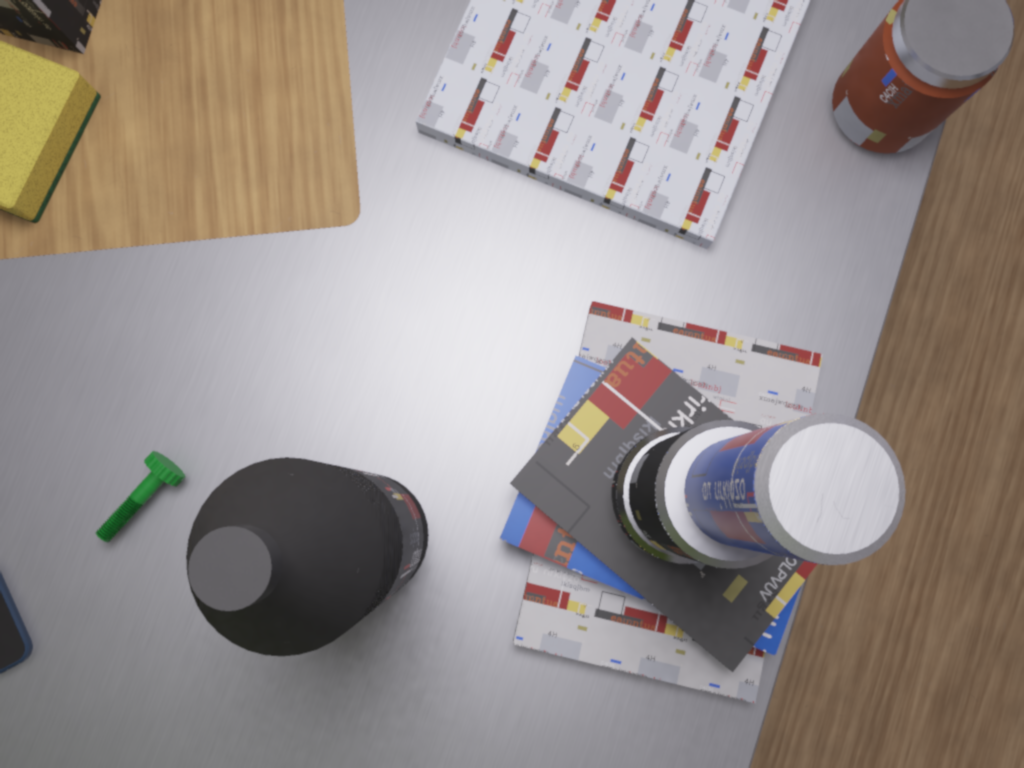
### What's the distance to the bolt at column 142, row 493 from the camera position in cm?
61.2 centimetres

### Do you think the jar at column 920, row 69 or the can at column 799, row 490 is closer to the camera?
The can

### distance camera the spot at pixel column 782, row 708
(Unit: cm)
122.1 centimetres

